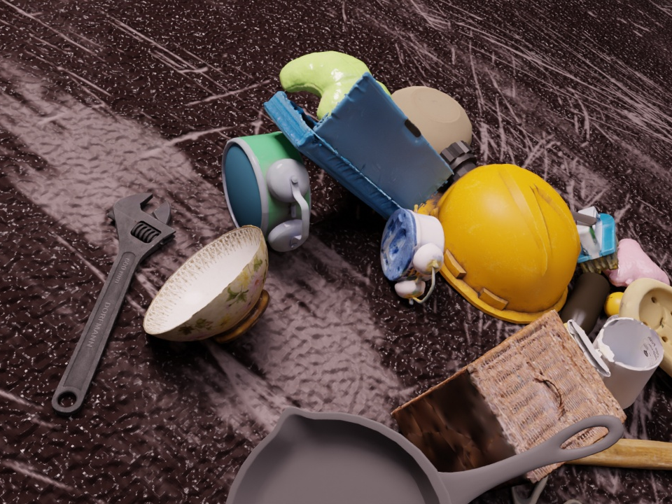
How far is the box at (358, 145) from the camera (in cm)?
76.2
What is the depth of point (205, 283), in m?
0.616
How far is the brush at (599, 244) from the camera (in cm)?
92.3
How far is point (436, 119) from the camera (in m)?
0.975
